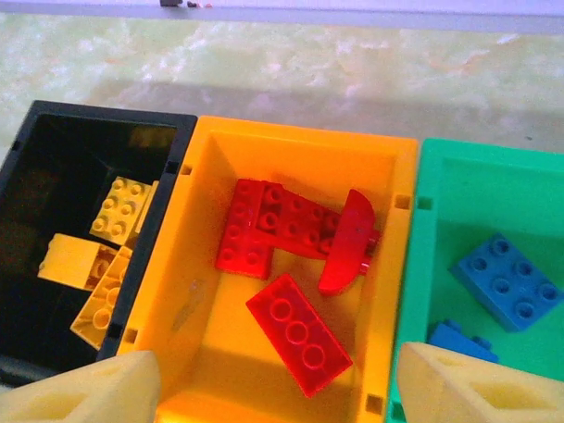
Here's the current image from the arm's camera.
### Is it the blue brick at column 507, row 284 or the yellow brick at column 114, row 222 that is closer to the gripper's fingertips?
blue brick

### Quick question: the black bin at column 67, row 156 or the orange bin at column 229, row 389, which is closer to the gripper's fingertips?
orange bin

